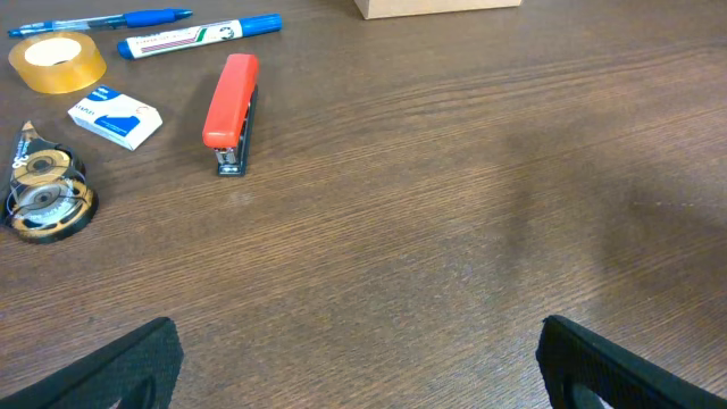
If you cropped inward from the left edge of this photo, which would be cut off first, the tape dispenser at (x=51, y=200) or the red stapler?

The tape dispenser.

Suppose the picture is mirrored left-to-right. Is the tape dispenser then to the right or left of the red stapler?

Right.

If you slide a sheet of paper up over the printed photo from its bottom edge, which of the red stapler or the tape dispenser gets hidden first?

The tape dispenser.

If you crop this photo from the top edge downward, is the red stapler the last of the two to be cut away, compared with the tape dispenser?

No.

